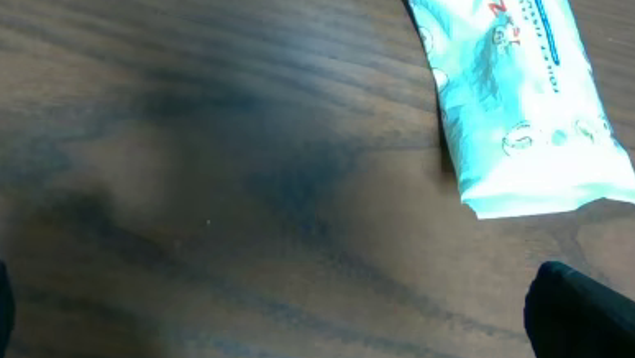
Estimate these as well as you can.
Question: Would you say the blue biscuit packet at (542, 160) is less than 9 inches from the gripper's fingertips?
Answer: yes

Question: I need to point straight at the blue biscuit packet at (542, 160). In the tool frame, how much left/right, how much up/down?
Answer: right: 3.7 inches; down: 1.0 inches

